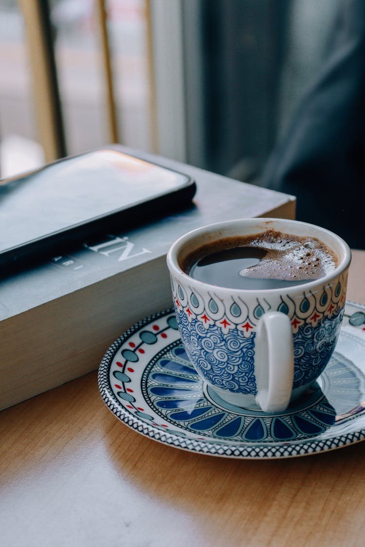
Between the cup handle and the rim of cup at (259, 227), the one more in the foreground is the cup handle.
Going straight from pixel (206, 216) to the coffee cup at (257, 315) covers 5 in.
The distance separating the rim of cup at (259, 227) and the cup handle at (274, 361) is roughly 3 in.
